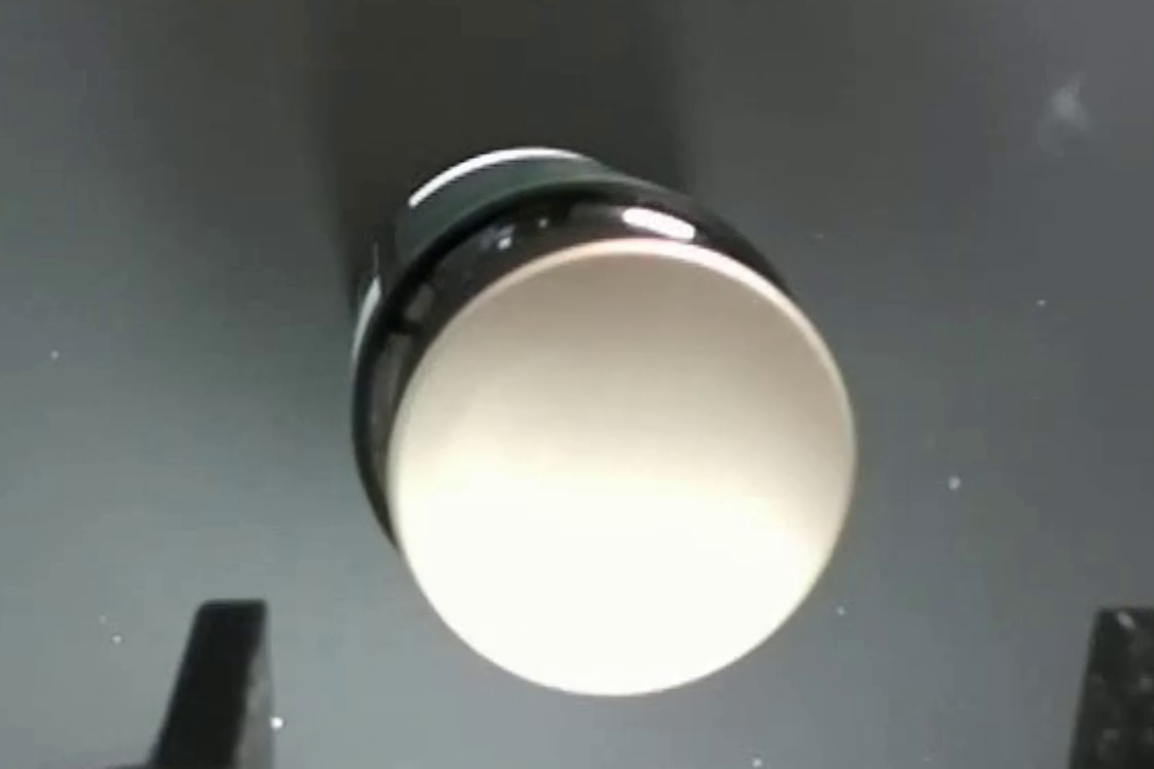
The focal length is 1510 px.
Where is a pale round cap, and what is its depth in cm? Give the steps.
Position in the image: (618, 447)
Edges: (412, 571), (831, 362)
Size in the image = √((831 - 412)² + (571 - 362)²) = 468 px
Actual size ≈ 5.4 cm
Depth = focal length × actual size / size in the image = 1510 × 5.4 / 468 = 17.4 cm
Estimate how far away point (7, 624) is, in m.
0.30
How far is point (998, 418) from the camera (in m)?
0.30
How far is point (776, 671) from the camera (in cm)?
31.4
